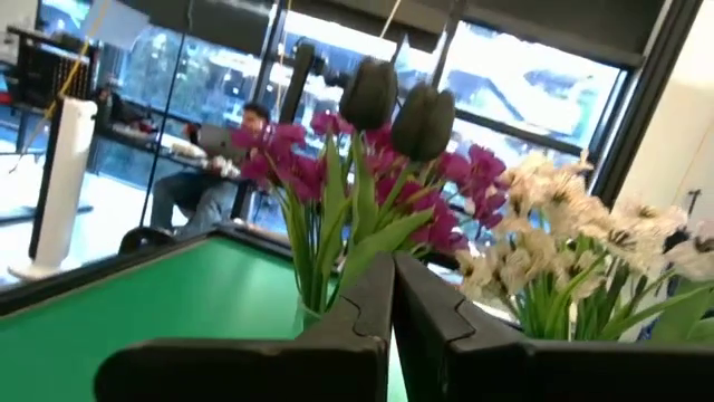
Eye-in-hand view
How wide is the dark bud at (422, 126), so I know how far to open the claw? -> 3.5 centimetres
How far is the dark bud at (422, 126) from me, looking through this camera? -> 21.9 centimetres
